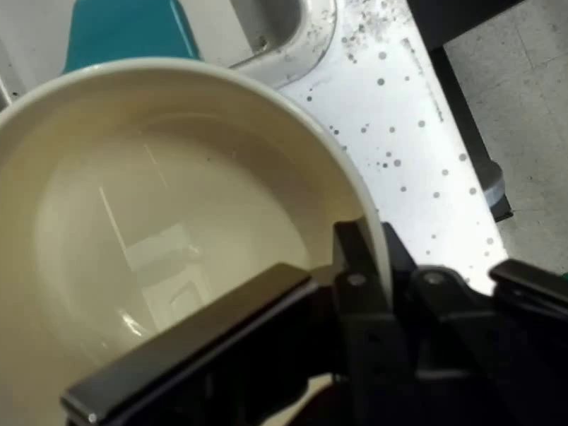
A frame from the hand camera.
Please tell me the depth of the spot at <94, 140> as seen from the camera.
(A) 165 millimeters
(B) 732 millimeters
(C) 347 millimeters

(A)

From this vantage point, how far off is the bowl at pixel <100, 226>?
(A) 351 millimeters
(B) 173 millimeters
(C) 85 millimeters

(B)

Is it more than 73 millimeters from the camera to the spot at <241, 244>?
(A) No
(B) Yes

(B)

